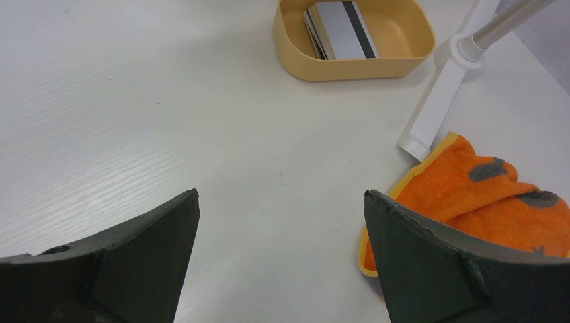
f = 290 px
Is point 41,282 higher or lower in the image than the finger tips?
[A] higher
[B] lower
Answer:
B
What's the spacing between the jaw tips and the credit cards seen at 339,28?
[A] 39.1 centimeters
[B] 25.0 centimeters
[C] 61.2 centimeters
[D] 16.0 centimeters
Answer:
B
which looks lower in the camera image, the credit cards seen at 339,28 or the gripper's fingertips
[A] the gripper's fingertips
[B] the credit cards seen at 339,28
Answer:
A
